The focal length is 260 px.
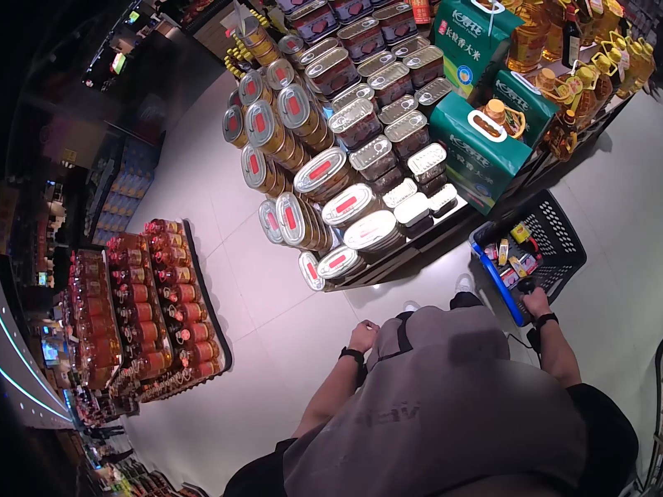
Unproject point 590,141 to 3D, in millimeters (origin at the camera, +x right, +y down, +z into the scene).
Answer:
(1570, -681, 829)

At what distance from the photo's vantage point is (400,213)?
0.66m

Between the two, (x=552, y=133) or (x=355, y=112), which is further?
(x=552, y=133)

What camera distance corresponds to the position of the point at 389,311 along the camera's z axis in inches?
55.90

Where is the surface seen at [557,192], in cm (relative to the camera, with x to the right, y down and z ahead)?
(141.8, -36.2, 111.3)

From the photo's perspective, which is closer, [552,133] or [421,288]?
[552,133]

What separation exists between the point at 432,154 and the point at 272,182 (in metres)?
0.40

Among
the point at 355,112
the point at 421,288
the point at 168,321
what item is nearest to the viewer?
the point at 355,112

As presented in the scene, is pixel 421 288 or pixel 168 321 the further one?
pixel 168 321

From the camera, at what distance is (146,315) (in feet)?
4.80

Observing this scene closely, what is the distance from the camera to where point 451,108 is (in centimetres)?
47.3

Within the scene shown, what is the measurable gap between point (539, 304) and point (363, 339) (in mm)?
479

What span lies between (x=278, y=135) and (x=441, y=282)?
119.2cm

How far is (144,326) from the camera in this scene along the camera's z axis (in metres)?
1.41

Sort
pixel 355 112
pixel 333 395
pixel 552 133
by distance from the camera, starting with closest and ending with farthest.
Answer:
1. pixel 333 395
2. pixel 355 112
3. pixel 552 133

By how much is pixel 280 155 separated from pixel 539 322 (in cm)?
74.1

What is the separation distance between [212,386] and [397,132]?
97.89 inches

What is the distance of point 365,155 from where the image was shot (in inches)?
20.97

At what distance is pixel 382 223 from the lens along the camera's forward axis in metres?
0.64

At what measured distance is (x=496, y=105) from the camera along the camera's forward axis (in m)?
0.41

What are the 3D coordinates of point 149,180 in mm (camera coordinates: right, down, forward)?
(-2716, -957, 2921)

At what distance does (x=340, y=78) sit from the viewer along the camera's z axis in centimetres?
46.8

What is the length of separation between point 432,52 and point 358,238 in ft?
1.66
